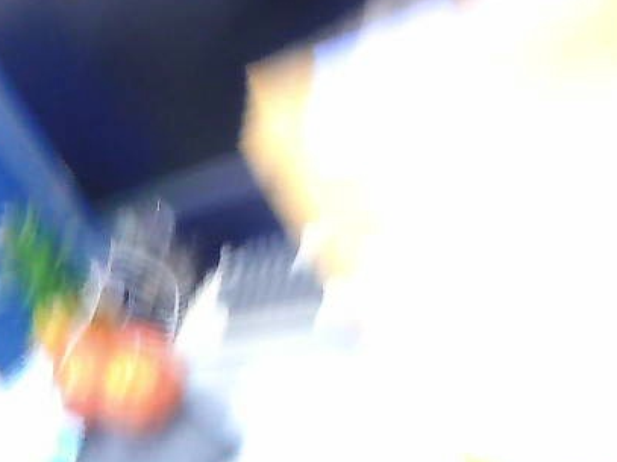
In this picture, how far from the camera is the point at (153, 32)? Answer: 60.3 centimetres
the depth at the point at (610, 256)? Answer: 21.0 centimetres
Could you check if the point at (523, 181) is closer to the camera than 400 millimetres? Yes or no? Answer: Yes
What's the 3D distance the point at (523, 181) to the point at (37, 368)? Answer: 77.3 centimetres
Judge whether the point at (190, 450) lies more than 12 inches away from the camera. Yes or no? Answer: Yes
